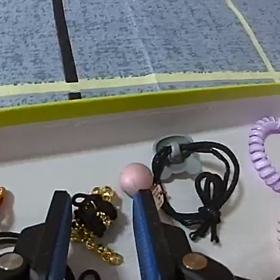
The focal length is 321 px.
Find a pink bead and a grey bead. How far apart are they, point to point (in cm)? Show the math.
Pink bead: at (135, 178), depth ≈ 13.6 cm
Grey bead: at (189, 171), depth ≈ 15.4 cm
Offset across the image ≈ 2.9 cm
Depth offset = 15.4 - 13.6 = 1.8 cm
Total distance = sqrt(offset across the image^2 + depth offset^2) = sqrt(2.9^2 + 1.8^2) = 3.4 cm
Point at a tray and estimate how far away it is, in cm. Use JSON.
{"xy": [54, 109], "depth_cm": 13.1}
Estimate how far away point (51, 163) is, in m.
0.147
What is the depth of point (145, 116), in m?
0.149
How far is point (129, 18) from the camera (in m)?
0.219
